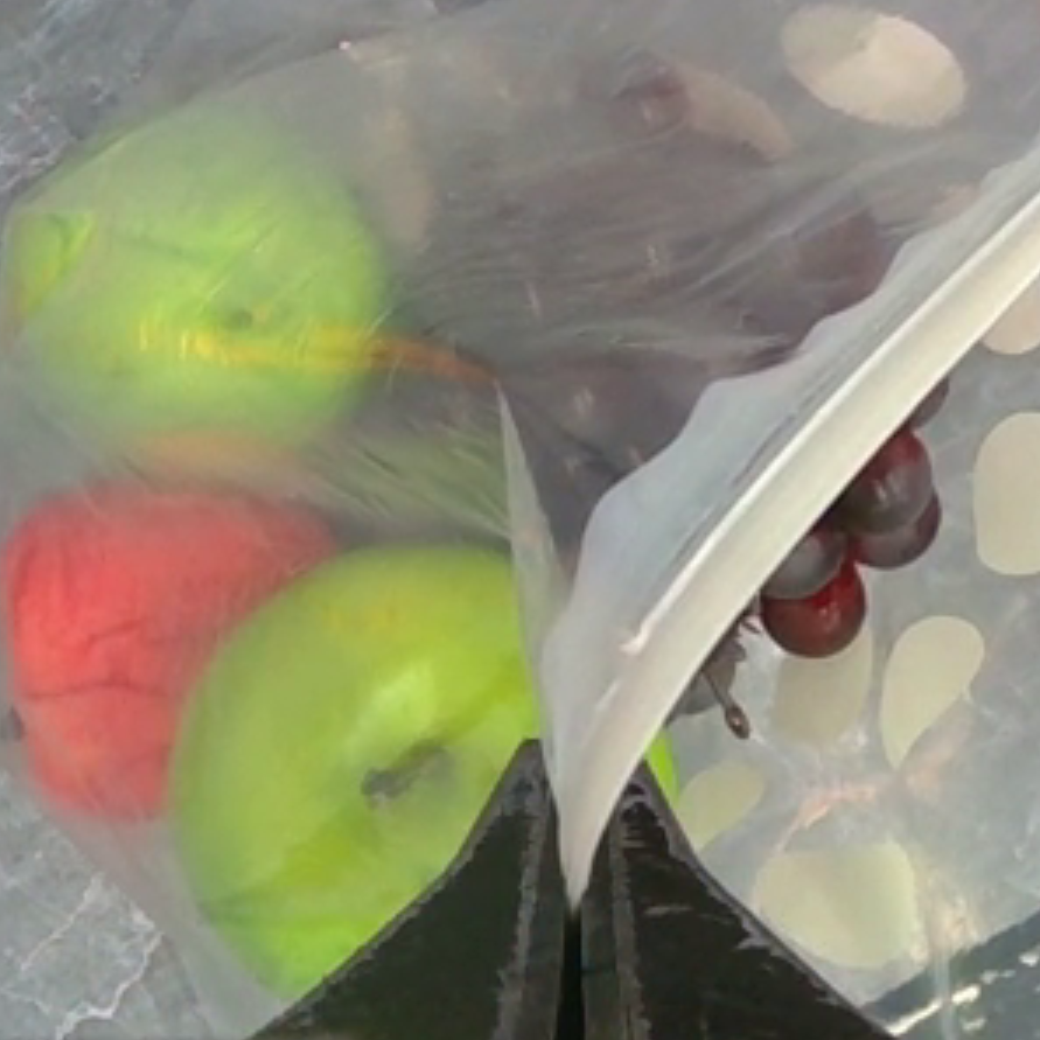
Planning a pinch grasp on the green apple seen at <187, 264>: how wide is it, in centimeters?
7.8 cm.
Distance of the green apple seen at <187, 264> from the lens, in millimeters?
281 mm.
